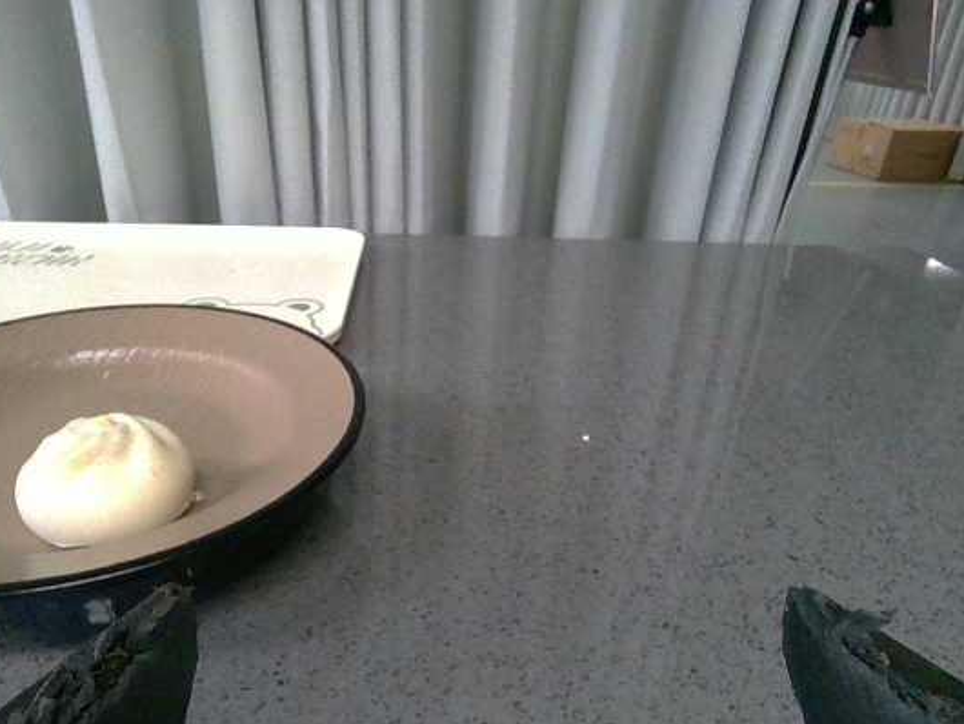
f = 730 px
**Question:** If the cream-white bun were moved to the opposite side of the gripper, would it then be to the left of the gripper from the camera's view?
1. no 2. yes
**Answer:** 1

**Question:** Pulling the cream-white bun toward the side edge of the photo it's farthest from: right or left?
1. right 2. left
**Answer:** 1

